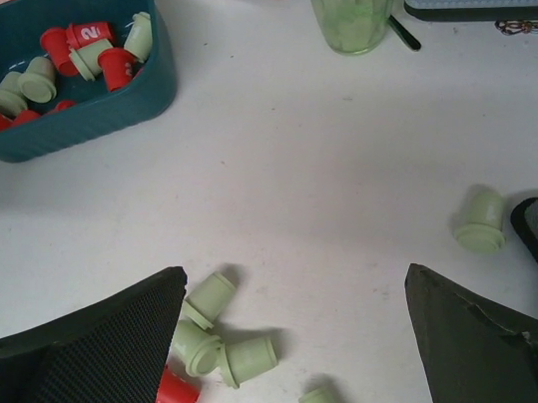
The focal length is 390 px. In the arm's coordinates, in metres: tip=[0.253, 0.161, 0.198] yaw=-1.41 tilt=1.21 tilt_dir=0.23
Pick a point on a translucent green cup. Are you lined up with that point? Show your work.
Translucent green cup: at (353, 16)
Spot straight below the gripper: (335, 323)
Gap right in the image ≈ 0.033 m
Gap up in the image ≈ 0.248 m
Image right, in the arm's axes = (cos(yaw), sin(yaw)) = (cos(-1.41), sin(-1.41)) = (0.160, -0.987)
Image up, in the arm's axes = (-sin(yaw), cos(yaw)) = (0.987, 0.160)
Move = gap right × image right + gap up × image up = 0.033 × (0.160, -0.987) + 0.248 × (0.987, 0.160) = (0.250, 0.007) m
New position = tip + move = (0.253, 0.161) + (0.250, 0.007) = (0.503, 0.168) m
Distance to move = √(0.250² + 0.007²) = 0.250 m
Lined up (within 0.02 m)? 0.250 ≥ 0.02, so no
